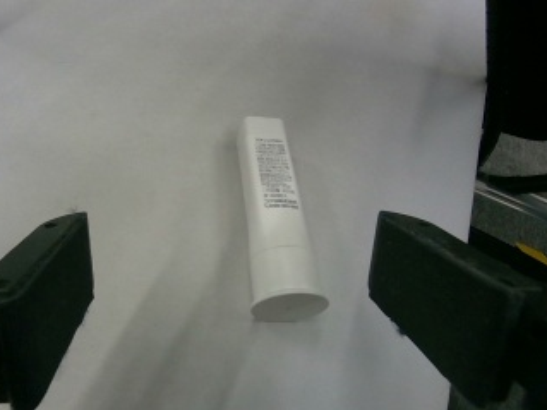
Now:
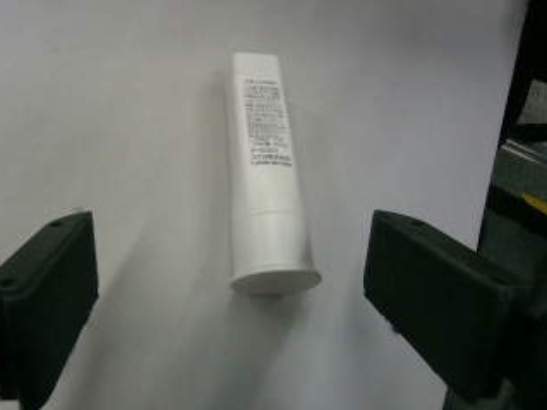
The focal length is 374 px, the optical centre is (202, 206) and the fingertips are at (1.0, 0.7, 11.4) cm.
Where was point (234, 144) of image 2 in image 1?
[248, 191]
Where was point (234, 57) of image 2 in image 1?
[245, 120]
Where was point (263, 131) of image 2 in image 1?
[273, 180]
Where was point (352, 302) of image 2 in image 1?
[357, 326]
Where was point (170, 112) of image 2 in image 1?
[190, 165]
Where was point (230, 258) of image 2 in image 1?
[249, 288]
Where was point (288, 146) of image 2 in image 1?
[295, 192]
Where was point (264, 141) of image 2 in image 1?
[275, 188]
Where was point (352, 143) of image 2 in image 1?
[348, 190]
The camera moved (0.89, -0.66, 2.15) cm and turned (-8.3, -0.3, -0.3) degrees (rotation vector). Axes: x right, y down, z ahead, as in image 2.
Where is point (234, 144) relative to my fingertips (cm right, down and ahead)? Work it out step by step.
In image 1: (248, 191)
Lens distortion: small
With the camera's turn undone = (248, 191) rotated by (8.3, 0.3, 0.3) degrees = (251, 136)
Disparity in x = 251 − 234 = 17 px
Pixels from centre = 251 − 202 = 49 px
Depth = (focal length × move right − pixels from centre × move ahead) ÷ disparity = (374 × 0.89 − 49 × 2.15) ÷ 17 = (332.86 − 105.35) ÷ 17 = 227.51 ÷ 17 = 13.4 cm
Right of the camera = (x − centre x) × depth ÷ focal length = (234 − 202) × 13.4 ÷ 374 = 1.1 cm
Down from the camera = (y − centre y) × depth ÷ focal length = (144 − 206) × 13.4 ÷ 374 = -2.2 cm
Offset = (right, down, depth) − fingertips = (1.1, -2.2, 13.4) − (1.0, 0.7, 11.4) = (0.1, -2.9, 2.0) cm
Between the fingers? no
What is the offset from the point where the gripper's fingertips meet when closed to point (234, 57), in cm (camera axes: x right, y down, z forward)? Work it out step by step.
In image 1: (245, 120)
Lens distortion: small
With the camera's turn undone = (245, 120) rotated by (8.3, 0.3, 0.3) degrees = (250, 61)
Disparity in x = 250 − 234 = 16 px
Pixels from centre = 250 − 202 = 48 px
Depth = (focal length × move right − pixels from centre × move ahead) ÷ disparity = (374 × 0.89 − 48 × 2.15) ÷ 16 = (332.86 − 103.2) ÷ 16 = 229.66 ÷ 16 = 14.4 cm
Right of the camera = (x − centre x) × depth ÷ focal length = (234 − 202) × 14.4 ÷ 374 = 1.2 cm
Down from the camera = (y − centre y) × depth ÷ focal length = (57 − 206) × 14.4 ÷ 374 = -5.7 cm
Offset = (right, down, depth) − fingertips = (1.2, -5.7, 14.4) − (1.0, 0.7, 11.4) = (0.2, -6.4, 3.0) cm
Between the fingers? no
